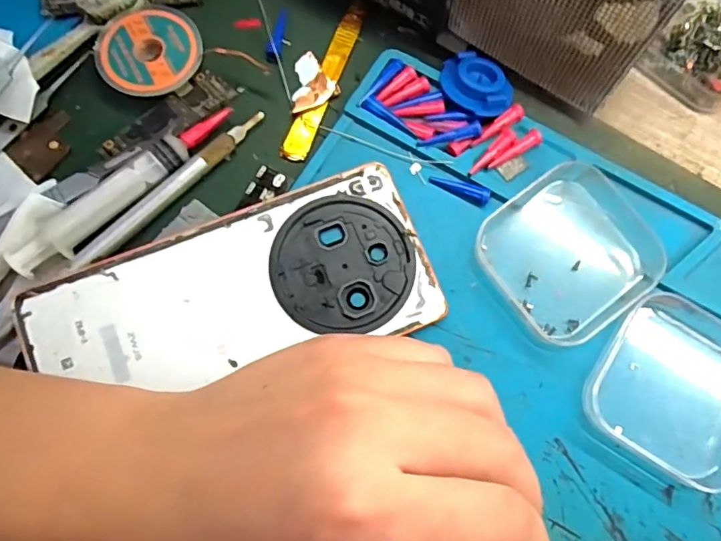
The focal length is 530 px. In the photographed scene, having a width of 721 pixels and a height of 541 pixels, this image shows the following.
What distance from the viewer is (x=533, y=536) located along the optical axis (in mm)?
138

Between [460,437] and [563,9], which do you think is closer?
[460,437]

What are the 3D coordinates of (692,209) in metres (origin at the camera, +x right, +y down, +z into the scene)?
(0.147, -0.027, 0.223)

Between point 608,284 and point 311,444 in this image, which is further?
point 608,284

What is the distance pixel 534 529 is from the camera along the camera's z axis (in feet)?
0.454

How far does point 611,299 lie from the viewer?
21.5 centimetres

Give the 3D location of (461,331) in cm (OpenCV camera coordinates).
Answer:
(4.3, 2.5, 21.7)

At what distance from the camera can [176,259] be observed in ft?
0.733

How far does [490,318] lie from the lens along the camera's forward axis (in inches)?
8.58

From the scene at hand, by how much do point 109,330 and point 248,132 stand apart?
0.337 feet

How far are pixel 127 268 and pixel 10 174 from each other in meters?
0.068

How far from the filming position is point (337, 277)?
22.3 cm

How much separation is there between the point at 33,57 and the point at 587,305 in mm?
261

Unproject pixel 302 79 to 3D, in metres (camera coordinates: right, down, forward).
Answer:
(-0.026, -0.089, 0.249)

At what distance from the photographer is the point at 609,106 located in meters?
0.247

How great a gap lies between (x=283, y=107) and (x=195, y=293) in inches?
3.68

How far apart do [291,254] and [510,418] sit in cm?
11.3

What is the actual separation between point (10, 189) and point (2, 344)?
2.54 inches

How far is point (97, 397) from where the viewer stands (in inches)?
7.10

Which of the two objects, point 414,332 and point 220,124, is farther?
point 220,124

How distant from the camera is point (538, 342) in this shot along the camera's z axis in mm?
215

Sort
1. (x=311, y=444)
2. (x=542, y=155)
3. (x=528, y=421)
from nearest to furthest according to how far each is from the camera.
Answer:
(x=311, y=444), (x=528, y=421), (x=542, y=155)

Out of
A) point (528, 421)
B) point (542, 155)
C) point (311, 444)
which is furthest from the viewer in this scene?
point (542, 155)
